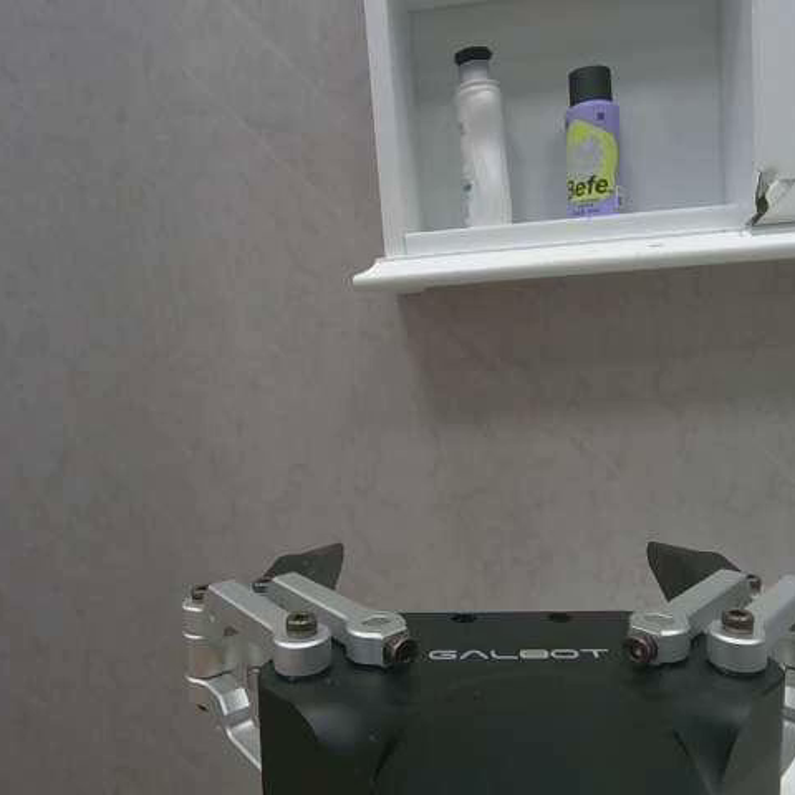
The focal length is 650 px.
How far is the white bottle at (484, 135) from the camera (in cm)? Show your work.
Physical span ≈ 3.7 cm
Edge pixels: (460, 137), (505, 134)
Span in the image = √((505 - 460)² + (137 - 134)²) = 45 px
Distance = focal length × physical span / span in the image = 650 × 3.7 / 45 = 53.4 cm
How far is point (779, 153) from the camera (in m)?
0.451
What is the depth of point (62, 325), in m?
0.671
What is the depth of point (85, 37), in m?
0.625
